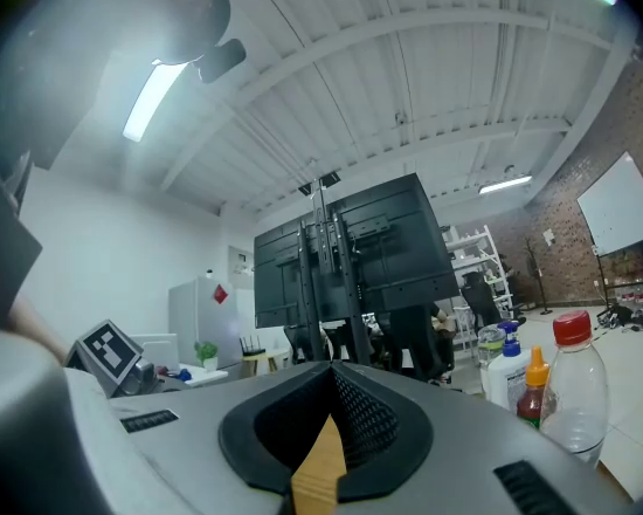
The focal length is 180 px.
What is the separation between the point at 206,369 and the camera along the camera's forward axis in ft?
3.275

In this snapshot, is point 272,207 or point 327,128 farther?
point 272,207

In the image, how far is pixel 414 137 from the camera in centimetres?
214.8

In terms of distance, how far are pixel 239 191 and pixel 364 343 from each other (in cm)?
295.2

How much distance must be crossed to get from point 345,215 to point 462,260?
3.920 m

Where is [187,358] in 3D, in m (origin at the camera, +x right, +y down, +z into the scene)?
(-1.343, 0.967, 1.366)

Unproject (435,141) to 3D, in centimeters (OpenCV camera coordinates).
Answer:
(165.2, -176.7, 209.2)

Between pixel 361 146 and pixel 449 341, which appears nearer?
pixel 449 341

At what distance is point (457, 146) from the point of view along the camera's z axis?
2.026 m

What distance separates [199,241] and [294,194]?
5.597 ft

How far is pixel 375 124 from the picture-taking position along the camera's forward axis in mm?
1963

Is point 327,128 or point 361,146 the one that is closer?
point 327,128

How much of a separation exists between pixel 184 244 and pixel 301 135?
213.4cm

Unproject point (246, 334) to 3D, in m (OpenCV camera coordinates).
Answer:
(-1.091, 1.077, 2.300)

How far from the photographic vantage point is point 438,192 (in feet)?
11.395

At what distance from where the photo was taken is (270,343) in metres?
2.609

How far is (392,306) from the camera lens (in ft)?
2.572

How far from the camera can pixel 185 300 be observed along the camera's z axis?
1.559m

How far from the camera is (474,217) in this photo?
3600 mm

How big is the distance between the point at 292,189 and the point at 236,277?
1723 mm

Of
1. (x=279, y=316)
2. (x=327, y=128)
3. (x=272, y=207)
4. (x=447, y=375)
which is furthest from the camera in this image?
(x=272, y=207)

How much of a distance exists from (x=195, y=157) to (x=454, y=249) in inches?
206.85

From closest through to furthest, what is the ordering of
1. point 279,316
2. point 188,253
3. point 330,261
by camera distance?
point 330,261
point 279,316
point 188,253
